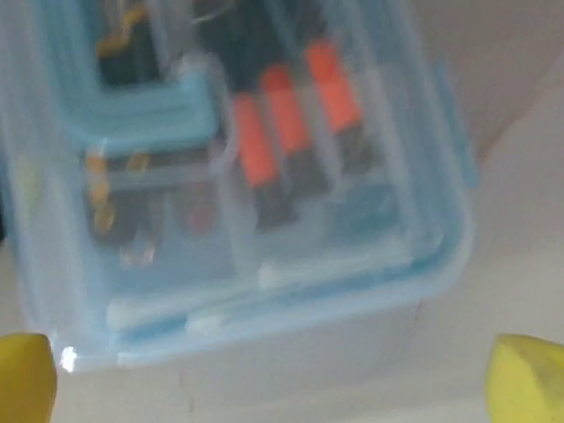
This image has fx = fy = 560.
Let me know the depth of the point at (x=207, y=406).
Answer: It's 0.291 meters away.
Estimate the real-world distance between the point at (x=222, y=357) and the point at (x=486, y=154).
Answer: It comes to 0.166 meters.
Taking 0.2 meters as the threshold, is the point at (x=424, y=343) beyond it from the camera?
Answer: yes
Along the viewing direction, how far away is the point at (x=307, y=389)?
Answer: Its depth is about 0.283 meters.
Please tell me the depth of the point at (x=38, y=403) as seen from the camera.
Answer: About 0.091 meters from the camera.
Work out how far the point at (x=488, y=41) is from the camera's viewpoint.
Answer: Somewhere near 0.270 meters.
